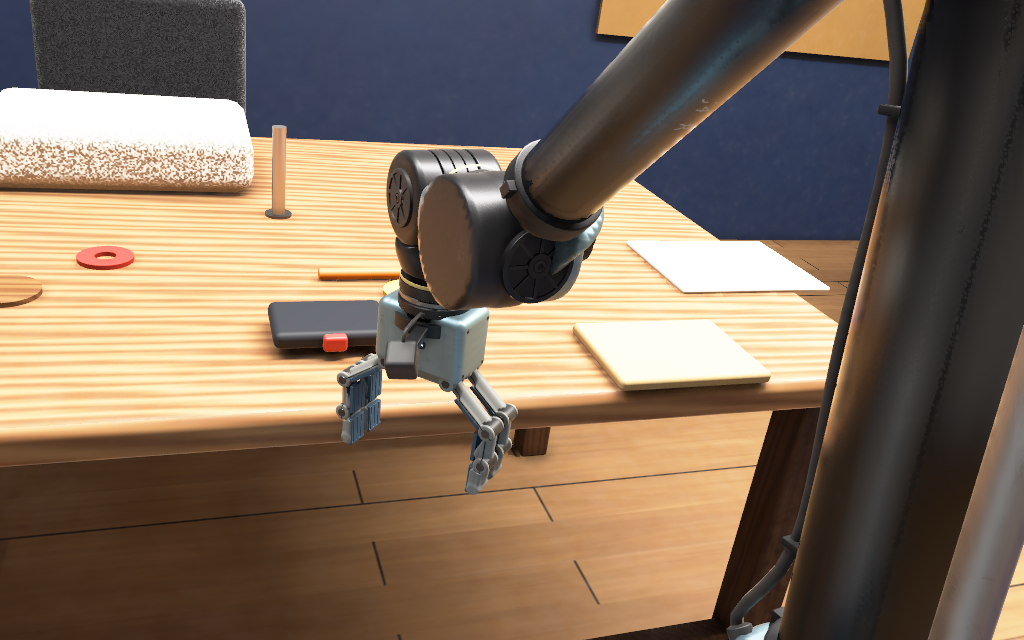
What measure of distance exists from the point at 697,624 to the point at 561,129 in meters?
1.048

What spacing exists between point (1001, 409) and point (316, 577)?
1.650 metres

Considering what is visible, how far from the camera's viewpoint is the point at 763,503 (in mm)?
1242

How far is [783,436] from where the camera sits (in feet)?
3.920

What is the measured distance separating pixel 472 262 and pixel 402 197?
0.137 m

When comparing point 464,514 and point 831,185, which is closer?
point 464,514

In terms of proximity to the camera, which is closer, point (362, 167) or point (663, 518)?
point (362, 167)

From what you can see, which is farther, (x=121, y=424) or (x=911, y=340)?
(x=121, y=424)

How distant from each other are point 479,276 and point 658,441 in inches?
72.65

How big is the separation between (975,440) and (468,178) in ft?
1.197

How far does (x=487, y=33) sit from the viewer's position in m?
3.231

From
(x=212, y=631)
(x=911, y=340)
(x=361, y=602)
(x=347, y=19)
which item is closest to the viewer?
(x=911, y=340)

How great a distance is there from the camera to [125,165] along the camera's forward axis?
52.01 inches

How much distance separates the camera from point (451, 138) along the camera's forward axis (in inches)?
132.50

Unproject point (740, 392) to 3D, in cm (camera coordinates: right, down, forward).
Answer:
(27.0, 8.6, 103.1)

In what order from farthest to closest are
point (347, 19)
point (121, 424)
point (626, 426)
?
point (347, 19), point (626, 426), point (121, 424)

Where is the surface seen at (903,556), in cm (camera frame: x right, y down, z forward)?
(14.9, 9.0, 33.2)

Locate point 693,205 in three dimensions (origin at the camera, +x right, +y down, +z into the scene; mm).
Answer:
(802, -506, 3854)

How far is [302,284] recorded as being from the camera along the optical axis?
44.36 inches

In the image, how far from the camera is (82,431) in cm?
79.3

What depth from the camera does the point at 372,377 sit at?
0.814 meters

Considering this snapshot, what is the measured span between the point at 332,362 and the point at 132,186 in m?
0.607

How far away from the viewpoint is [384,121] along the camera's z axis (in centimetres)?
325.4
